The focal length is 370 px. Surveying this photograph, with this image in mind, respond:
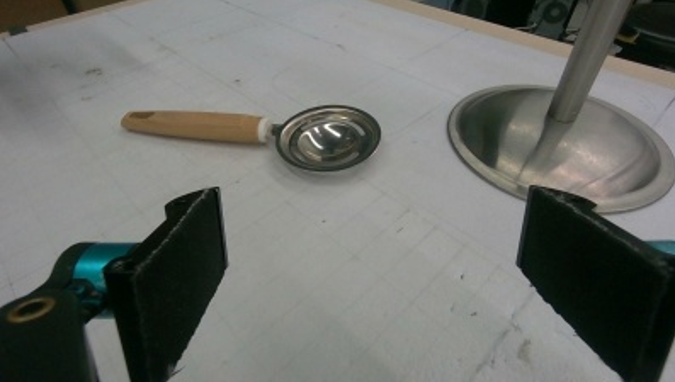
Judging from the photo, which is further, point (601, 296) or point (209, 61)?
point (209, 61)

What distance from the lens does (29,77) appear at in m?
0.370

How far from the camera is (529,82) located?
325 millimetres

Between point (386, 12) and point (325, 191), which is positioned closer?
point (325, 191)

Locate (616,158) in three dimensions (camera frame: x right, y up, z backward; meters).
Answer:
(0.178, 0.021, -0.236)

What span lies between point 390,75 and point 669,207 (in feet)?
0.739

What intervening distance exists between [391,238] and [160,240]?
152 millimetres

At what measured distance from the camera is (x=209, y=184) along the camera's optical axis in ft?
0.806

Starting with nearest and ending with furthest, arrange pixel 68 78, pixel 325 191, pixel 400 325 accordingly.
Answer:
1. pixel 400 325
2. pixel 325 191
3. pixel 68 78

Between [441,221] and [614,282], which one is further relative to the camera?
[441,221]

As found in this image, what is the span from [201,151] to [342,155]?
0.347 ft

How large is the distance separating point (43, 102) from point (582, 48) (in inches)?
16.96

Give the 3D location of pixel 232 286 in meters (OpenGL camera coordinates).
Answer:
(-0.054, -0.049, -0.190)

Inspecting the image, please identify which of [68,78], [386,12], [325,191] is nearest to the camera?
[325,191]

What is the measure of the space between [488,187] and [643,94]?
0.187 metres

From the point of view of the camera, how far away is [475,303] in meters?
0.179

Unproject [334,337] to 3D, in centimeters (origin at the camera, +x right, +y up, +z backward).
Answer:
(-0.2, -6.7, -16.9)

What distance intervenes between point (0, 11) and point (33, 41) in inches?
54.26

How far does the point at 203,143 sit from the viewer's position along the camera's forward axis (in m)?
0.279

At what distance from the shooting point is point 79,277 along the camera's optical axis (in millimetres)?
70

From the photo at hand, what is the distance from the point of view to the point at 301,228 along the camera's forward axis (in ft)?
0.709

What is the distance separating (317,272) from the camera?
0.637 ft

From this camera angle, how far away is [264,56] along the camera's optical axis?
15.05 inches
